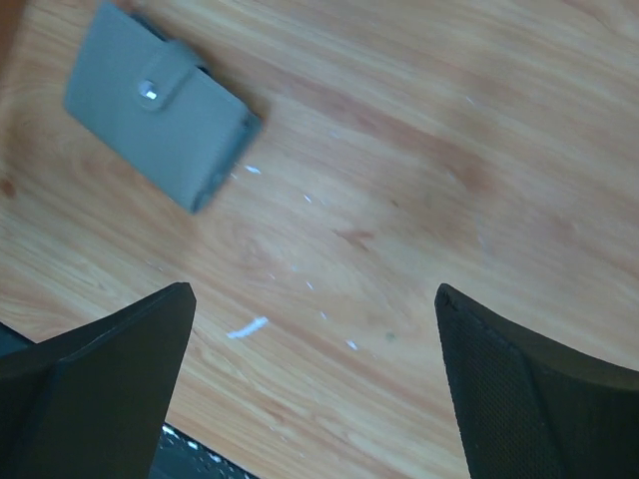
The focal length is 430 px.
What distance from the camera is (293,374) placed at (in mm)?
290

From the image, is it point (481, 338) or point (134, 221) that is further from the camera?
point (134, 221)

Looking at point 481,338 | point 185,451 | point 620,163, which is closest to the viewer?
point 481,338

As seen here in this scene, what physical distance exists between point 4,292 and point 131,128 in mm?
201

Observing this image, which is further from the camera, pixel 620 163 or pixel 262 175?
pixel 262 175

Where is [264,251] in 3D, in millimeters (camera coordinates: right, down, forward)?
(-35, 8, 273)

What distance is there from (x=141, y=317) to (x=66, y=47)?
0.248 meters

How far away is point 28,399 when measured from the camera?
0.070 meters

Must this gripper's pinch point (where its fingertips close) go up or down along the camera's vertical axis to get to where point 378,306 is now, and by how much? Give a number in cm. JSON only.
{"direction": "down", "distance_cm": 2.2}

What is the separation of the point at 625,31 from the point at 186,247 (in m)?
0.270

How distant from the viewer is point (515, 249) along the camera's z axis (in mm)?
232

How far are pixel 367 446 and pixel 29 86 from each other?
1.096 feet

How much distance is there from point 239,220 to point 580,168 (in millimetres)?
194

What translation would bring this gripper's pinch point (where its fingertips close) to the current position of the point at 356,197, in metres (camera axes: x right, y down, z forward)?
(0.025, -0.043, 0.099)

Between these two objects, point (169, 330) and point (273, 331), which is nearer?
point (169, 330)

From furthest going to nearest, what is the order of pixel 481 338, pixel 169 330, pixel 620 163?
pixel 620 163
pixel 169 330
pixel 481 338

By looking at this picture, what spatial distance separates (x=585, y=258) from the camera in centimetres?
22.3

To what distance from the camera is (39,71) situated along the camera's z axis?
28.5cm

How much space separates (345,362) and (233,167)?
0.468 ft

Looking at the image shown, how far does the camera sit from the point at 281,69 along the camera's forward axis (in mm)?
242

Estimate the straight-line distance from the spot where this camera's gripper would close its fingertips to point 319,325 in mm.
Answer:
131

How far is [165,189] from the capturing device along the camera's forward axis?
0.258 m

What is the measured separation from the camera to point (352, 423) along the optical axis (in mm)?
287

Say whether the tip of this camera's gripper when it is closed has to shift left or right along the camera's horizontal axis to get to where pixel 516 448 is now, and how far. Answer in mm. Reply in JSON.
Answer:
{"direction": "right", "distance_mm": 42}

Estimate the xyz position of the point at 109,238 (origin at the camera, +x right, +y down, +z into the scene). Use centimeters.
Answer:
(-14.8, -0.1, 30.3)

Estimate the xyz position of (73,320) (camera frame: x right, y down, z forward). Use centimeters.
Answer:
(-19.0, 6.3, 33.2)

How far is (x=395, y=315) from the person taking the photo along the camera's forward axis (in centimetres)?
26.0
